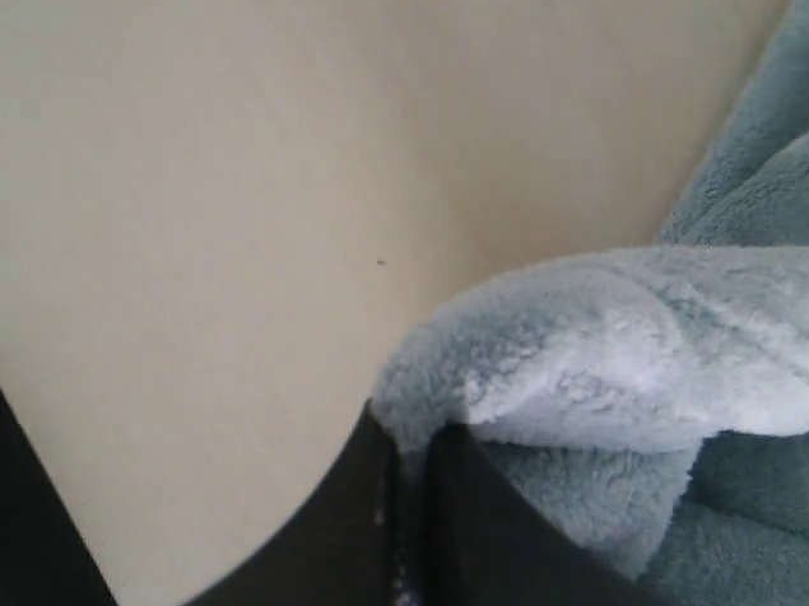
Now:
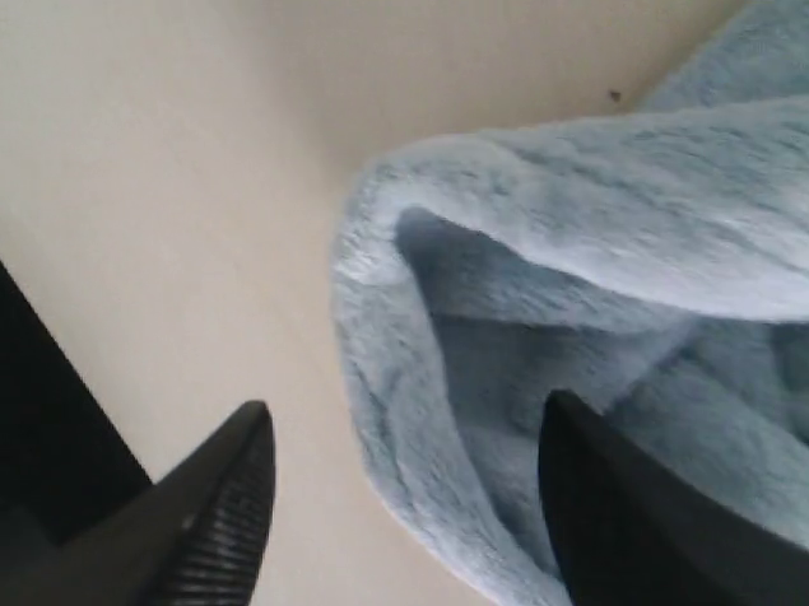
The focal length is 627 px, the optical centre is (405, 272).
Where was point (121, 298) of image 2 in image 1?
[58, 402]
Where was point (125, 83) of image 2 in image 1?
[69, 256]
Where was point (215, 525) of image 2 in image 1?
on the gripper
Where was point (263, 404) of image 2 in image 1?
on the gripper
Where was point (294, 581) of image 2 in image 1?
out of view
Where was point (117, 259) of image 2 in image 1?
[57, 373]
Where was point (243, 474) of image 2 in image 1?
on the gripper
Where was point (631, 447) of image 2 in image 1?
on the gripper
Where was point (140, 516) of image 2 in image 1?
on the gripper
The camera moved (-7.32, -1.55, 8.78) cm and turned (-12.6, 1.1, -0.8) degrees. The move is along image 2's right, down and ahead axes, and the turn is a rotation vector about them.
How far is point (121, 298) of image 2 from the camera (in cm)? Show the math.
Match in image 1: (58, 402)
Lens distortion: small
Corrected for the turn = (58, 402) rotated by (12.6, -1.1, 0.8) degrees = (48, 258)
Parallax in x = 48 - 121 = -73 px
Pixels from centre = 48 - 405 = -357 px
Depth = (focal length * move right - pixels from centre * move ahead) / parallax = (627 * (-7.32) - (-357) * 8.78) / (-73) = (-4589.64 - (-3134.46)) / (-73) = -1455.18 / (-73) = 19.9 cm
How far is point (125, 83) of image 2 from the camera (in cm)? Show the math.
Match in image 1: (69, 256)
Lens distortion: small
Corrected for the turn = (69, 256) rotated by (12.6, -1.1, 0.8) degrees = (44, 109)
Parallax in x = 44 - 125 = -81 px
Pixels from centre = 44 - 405 = -361 px
Depth = (focal length * move right - pixels from centre * move ahead) / parallax = (627 * (-7.32) - (-361) * 8.78) / (-81) = (-4589.64 - (-3169.58)) / (-81) = -1420.06 / (-81) = 17.5 cm
